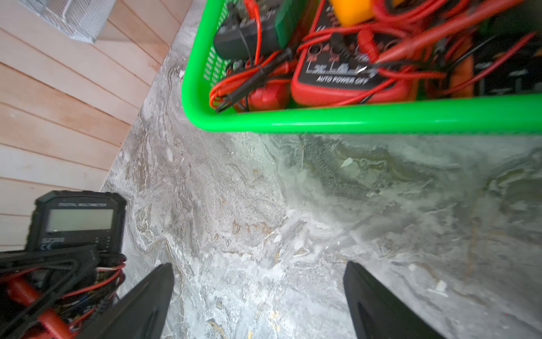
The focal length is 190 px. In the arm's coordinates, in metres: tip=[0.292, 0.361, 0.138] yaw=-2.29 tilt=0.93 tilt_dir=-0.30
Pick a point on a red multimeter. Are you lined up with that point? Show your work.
Red multimeter: at (328, 80)
Where the gripper would land if lowered vertically: (318, 258)
Error right in the image: about 0.041 m
Error up in the image: about 0.125 m
Image right, in the arm's axes = (cos(yaw), sin(yaw)) = (cos(-2.29), sin(-2.29)) = (-0.659, -0.752)
Image up, in the arm's axes = (-sin(yaw), cos(yaw)) = (0.752, -0.659)
Move = error right * image right + error up * image up = 0.041 * (-0.659, -0.752) + 0.125 * (0.752, -0.659) = (0.067, -0.113) m
Goal = tip + move = (0.292, 0.361) + (0.067, -0.113) = (0.359, 0.248) m
Distance to move = sqrt(0.067^2 + (-0.113)^2) = 0.131 m
Lined up (within 0.02 m)? 0.131 >= 0.02, so no
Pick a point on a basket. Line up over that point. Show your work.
Basket: at (420, 121)
Where the gripper would land if lowered vertically: (318, 258)
Error right in the image: about 0.086 m
Error up in the image: about 0.075 m
Image right, in the arm's axes = (cos(yaw), sin(yaw)) = (cos(-2.29), sin(-2.29)) = (-0.659, -0.752)
Image up, in the arm's axes = (-sin(yaw), cos(yaw)) = (0.752, -0.659)
Move = error right * image right + error up * image up = 0.086 * (-0.659, -0.752) + 0.075 * (0.752, -0.659) = (0.000, -0.114) m
Goal = tip + move = (0.292, 0.361) + (0.000, -0.114) = (0.292, 0.247) m
Distance to move = sqrt(0.000^2 + (-0.114)^2) = 0.114 m
Lined up to begin with (within 0.02 m)? 0.114 >= 0.02, so no
